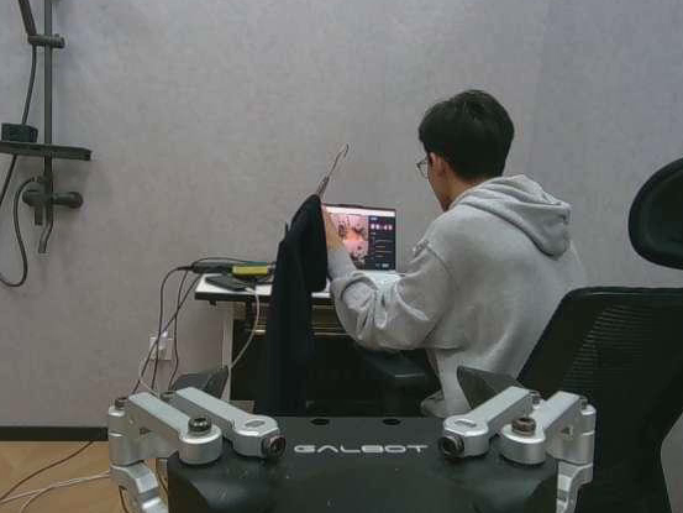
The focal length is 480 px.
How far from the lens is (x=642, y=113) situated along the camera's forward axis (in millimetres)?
1480

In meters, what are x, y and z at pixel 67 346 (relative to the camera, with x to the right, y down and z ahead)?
(-1.063, 0.350, 1.822)

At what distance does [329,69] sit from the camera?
1.854 m

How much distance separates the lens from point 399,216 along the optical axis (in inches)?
78.22

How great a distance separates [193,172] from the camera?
1817 millimetres

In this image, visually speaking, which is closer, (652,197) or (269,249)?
(652,197)

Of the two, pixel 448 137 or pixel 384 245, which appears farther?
pixel 384 245

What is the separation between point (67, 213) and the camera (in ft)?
5.760

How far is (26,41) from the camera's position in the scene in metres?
1.654

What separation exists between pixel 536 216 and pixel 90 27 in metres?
1.637

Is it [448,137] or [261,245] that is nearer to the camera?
[448,137]

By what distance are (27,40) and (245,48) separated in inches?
28.75

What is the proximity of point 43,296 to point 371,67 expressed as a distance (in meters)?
1.525

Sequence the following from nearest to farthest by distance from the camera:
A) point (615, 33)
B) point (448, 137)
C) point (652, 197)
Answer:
point (652, 197) < point (448, 137) < point (615, 33)

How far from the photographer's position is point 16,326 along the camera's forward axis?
1778 millimetres

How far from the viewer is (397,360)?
3.328 ft

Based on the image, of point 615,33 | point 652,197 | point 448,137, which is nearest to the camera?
point 652,197

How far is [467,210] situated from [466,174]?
0.454 feet

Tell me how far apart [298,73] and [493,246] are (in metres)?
1.225

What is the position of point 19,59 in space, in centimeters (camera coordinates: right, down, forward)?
(-113.4, -69.2, 165.6)

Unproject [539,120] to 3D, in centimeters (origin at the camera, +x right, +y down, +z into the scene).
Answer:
(79.7, -54.9, 199.3)

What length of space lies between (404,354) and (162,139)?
126.1 centimetres

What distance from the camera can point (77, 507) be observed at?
59.06 inches
